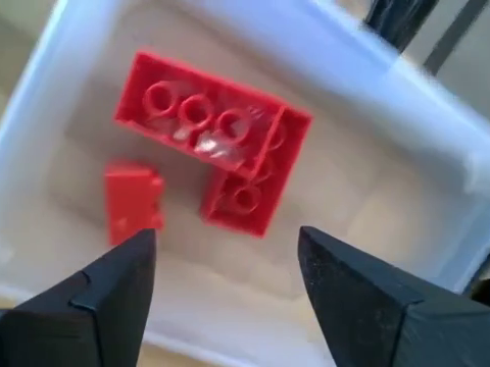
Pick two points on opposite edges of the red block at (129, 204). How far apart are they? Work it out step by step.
True size ~ 2.2 cm
Edge pixels: (106, 204), (158, 204)
Size in the image = 158 - 106 = 52 px
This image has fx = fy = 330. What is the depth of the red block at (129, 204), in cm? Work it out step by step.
Distance = focal length * true size / size in the image = 330 * 2.2 / 52 = 14.0 cm
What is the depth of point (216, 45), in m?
0.17
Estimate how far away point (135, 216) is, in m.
0.14
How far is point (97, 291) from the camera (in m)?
0.07
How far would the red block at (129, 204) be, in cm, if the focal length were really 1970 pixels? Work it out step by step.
Distance = focal length * true size / size in the image = 1970 * 2.2 / 52 = 83.3 cm
